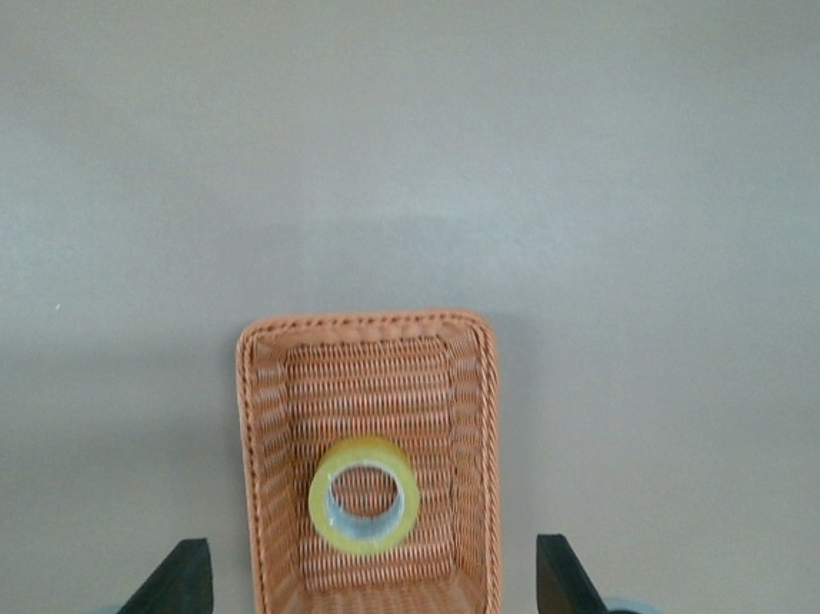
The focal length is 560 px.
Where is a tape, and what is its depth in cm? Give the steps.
Pixel: (355, 534)
Endpoints: (364, 437), (364, 554)
Size in pixels = 554 - 437 = 117 px
Physical size ≈ 12.0 cm
Distance = focal length · physical size / size in pixels = 560 · 12.0 / 117 = 57.4 cm
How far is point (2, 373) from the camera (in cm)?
56.2
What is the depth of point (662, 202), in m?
0.578
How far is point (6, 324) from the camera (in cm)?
55.7
